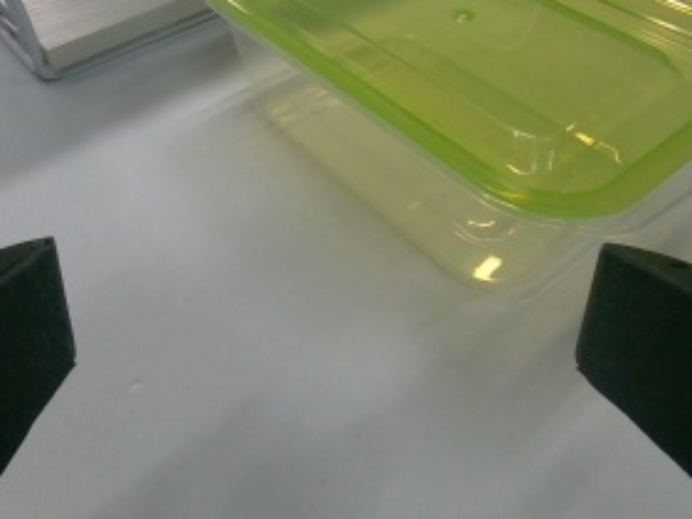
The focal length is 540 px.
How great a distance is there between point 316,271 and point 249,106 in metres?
0.086

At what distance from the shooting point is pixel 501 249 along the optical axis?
0.575 ft

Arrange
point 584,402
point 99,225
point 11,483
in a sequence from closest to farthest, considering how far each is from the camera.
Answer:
1. point 11,483
2. point 584,402
3. point 99,225

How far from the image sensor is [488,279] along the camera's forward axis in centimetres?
16.8

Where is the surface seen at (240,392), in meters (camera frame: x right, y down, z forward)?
(-0.028, 0.035, 0.136)

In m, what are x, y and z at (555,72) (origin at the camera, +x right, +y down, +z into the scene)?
(0.085, -0.077, 0.232)

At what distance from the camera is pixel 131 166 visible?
0.608ft

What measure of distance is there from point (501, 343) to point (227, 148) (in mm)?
115

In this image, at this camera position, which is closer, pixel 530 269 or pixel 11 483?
pixel 11 483

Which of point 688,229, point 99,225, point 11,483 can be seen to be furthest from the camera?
point 688,229

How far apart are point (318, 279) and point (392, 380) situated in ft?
0.125

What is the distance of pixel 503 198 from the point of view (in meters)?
0.124

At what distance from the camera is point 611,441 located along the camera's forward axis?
139 mm

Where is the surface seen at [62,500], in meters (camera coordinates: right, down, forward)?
(-0.065, 0.056, 0.115)

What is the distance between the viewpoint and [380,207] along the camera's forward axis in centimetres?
18.3

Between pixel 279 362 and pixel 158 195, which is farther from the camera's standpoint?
pixel 158 195

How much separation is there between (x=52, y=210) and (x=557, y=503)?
169 mm

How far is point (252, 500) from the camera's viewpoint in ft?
0.394

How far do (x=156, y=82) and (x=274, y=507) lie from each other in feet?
0.575

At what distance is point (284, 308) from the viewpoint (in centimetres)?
15.4

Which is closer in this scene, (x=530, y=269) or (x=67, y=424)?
(x=67, y=424)

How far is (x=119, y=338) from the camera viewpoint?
14.3 centimetres

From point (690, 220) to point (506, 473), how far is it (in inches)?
4.59
